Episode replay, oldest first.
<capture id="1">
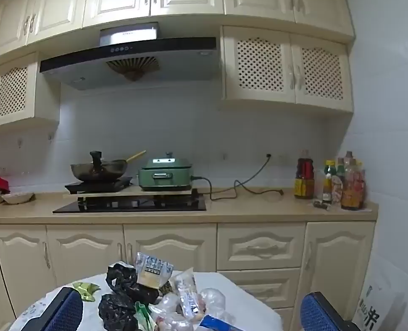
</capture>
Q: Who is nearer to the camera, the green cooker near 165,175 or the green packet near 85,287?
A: green packet
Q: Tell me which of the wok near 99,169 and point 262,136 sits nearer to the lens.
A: wok near 99,169
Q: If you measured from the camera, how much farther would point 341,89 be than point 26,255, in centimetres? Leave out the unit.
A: 24.6
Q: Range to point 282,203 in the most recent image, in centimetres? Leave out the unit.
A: 129.9
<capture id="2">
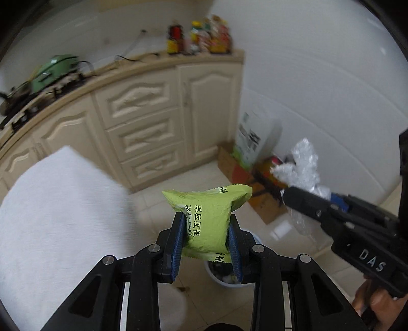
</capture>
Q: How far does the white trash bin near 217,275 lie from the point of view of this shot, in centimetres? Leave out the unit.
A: 66.2
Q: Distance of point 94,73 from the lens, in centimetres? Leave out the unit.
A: 66.4
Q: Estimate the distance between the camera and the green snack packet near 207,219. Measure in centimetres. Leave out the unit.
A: 11.2
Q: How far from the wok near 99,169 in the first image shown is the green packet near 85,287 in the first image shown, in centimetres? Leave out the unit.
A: 71.8
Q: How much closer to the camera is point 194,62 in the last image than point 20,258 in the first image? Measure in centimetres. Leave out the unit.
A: 40.2
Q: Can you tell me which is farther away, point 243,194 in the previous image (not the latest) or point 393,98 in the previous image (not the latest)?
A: point 243,194 in the previous image (not the latest)
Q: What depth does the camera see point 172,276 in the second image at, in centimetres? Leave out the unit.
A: 6.9
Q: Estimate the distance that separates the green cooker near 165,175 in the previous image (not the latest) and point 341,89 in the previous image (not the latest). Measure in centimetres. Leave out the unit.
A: 105.9
